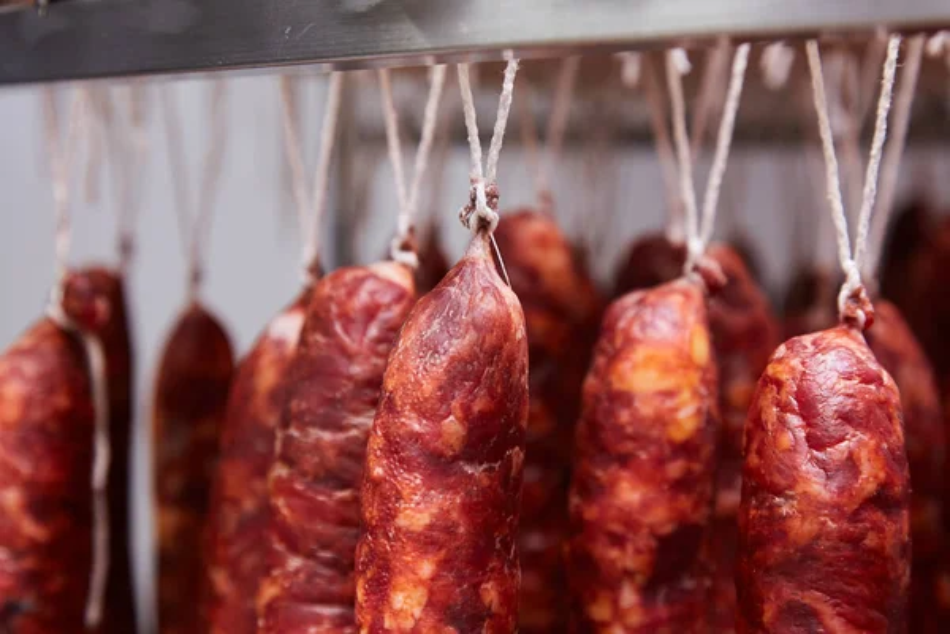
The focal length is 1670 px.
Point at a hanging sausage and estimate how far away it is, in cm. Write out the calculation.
Pixel: (654, 435)
Edge pixels: (626, 630), (744, 45)
Size in the image = sqrt((744 - 626)^2 + (630 - 45)^2) = 597 px
True size: about 20.6 cm
Depth = focal length * true size / size in the image = 1670 * 20.6 / 597 = 57.6 cm
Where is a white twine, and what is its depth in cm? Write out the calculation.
Pixel: (86, 336)
Edge pixels: (48, 89), (100, 622)
Size in the image = sqrt((100 - 48)^2 + (622 - 89)^2) = 536 px
True size: about 21.4 cm
Depth = focal length * true size / size in the image = 1670 * 21.4 / 536 = 66.7 cm
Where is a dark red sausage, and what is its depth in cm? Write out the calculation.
Pixel: (737, 390)
Edge pixels: (721, 631), (740, 257)
Size in the image = sqrt((740 - 721)^2 + (631 - 257)^2) = 374 px
True size: about 15.3 cm
Depth = focal length * true size / size in the image = 1670 * 15.3 / 374 = 68.3 cm
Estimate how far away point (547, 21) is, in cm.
50.2
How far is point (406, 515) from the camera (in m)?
0.528
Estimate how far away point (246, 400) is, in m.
0.639
